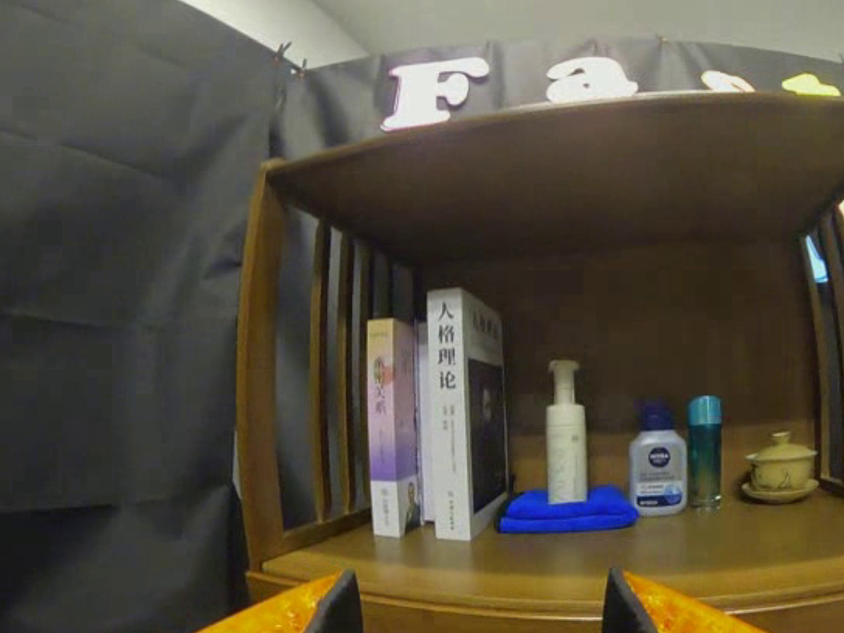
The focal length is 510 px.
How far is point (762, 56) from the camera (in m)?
1.116
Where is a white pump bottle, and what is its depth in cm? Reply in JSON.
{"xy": [563, 416], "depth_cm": 53.7}
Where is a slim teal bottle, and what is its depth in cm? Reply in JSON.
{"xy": [702, 413], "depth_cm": 50.8}
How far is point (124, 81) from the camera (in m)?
0.705
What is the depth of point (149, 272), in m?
0.789
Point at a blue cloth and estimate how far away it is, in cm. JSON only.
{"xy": [598, 514], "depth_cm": 46.4}
